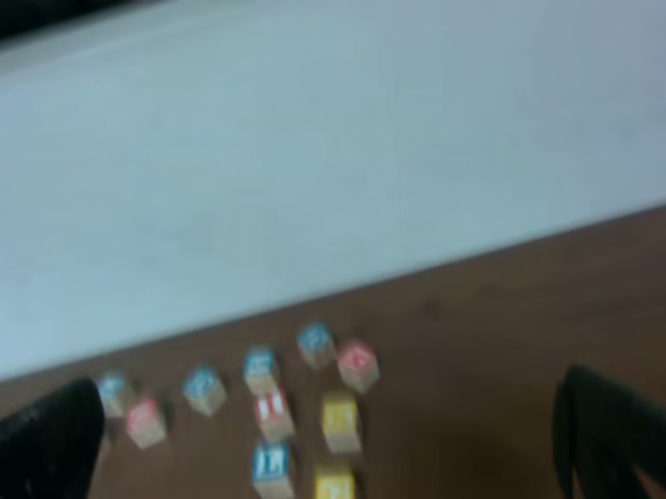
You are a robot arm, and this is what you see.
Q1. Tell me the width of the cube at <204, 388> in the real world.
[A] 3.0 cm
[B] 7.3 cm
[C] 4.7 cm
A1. C

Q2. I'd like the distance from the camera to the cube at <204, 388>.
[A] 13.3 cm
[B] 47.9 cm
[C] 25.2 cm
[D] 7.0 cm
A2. B

